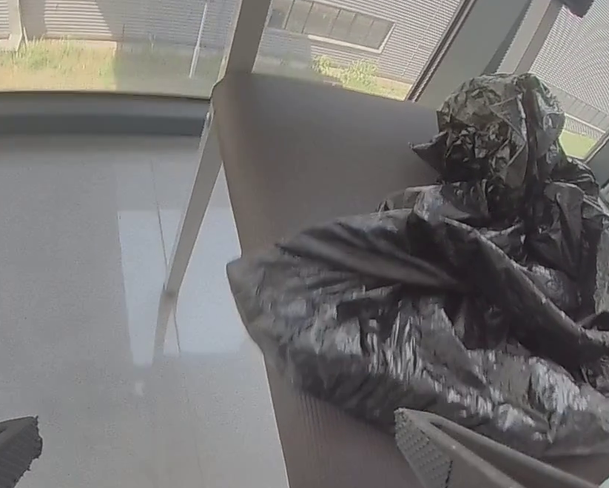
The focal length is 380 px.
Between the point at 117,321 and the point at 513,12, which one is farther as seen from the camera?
the point at 513,12

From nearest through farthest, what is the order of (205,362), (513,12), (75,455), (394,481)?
(394,481)
(75,455)
(205,362)
(513,12)

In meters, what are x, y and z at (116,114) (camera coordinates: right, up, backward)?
(-0.416, 0.300, -0.772)

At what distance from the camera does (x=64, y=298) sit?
0.543 metres

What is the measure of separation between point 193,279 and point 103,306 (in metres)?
0.173

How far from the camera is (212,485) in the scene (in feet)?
1.607

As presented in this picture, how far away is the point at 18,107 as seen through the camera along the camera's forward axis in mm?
658

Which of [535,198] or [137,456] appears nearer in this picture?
[535,198]

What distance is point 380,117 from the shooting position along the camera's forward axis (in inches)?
14.17

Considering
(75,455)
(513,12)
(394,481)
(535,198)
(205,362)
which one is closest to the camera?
(394,481)

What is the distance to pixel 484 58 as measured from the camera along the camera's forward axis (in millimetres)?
932

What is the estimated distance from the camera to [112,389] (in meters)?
0.503

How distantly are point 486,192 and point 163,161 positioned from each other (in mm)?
722

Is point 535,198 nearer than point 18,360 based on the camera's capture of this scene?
Yes

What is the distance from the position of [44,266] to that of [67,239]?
0.235 ft

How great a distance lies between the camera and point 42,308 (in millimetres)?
516

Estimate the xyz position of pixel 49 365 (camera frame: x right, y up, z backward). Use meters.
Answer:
(-0.372, -0.190, -0.475)

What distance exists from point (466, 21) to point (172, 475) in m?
1.213

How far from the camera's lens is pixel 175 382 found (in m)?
0.554

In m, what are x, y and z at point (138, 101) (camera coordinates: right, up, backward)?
(-0.386, 0.345, -0.822)

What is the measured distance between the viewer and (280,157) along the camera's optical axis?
0.276m

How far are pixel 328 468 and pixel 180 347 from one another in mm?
472

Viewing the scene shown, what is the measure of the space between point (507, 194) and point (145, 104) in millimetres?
825
